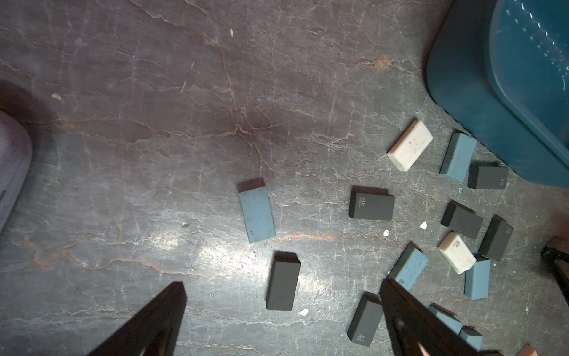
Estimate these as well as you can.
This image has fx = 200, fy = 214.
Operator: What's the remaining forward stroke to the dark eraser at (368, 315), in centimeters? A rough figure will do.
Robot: Around 6 centimeters forward.
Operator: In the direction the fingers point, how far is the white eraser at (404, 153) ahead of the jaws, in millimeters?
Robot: It's 125 millimeters.
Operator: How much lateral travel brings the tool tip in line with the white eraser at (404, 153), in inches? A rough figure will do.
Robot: 5 inches to the right, more or less.
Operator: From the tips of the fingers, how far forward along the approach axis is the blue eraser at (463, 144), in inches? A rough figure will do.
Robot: 6 inches.
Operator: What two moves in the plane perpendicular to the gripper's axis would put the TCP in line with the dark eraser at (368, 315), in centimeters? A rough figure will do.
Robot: In the tool frame, pointing the fingers straight at the dark eraser at (368, 315) calls for a shift of 9 centimeters to the right and 13 centimeters down.
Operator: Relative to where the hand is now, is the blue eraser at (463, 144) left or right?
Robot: The blue eraser at (463, 144)? right.
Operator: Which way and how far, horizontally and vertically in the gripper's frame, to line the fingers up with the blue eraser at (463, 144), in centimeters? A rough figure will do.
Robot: The gripper should go 19 centimeters to the right and 2 centimeters up.
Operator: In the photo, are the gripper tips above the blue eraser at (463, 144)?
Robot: No.
